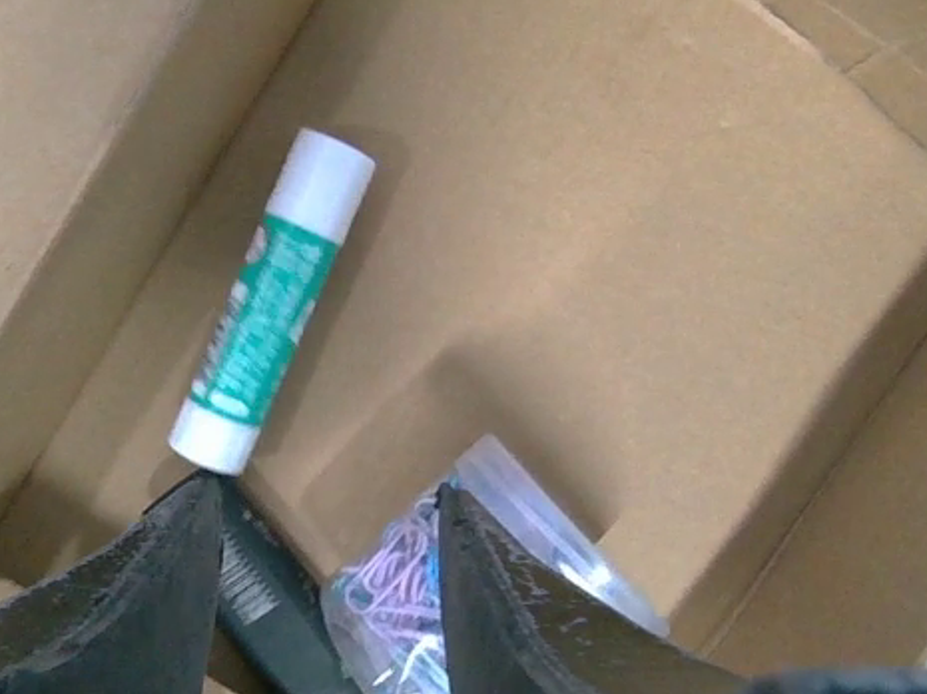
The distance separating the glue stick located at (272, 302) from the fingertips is 6.4 centimetres.
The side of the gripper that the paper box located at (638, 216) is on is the right.
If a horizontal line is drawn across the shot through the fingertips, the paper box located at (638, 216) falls above it.
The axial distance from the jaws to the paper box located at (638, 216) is 9.3 centimetres.
